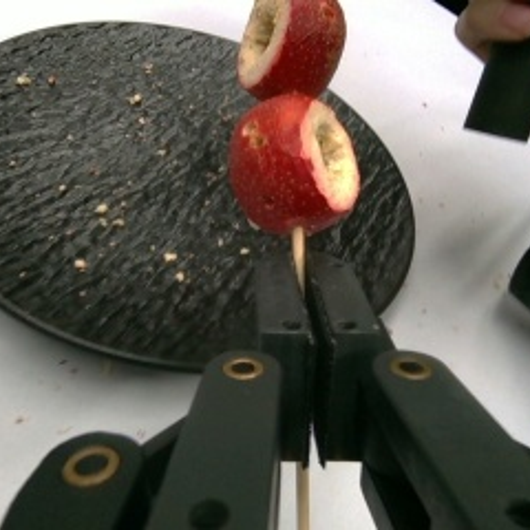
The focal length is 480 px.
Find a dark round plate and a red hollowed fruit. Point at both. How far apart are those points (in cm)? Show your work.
Dark round plate: pixel (82, 215), depth: about 18.6 cm
Red hollowed fruit: pixel (292, 160), depth: about 8.3 cm
Offset across the image: about 7.2 cm
Depth offset = 18.6 - 8.3 = 10.3 cm
Distance = sqrt(offset across the image^2 + depth offset^2) = sqrt(7.2^2 + 10.3^2) = 12.6 cm
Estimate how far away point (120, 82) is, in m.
0.241
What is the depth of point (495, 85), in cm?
17.1
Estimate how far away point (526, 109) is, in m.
0.169
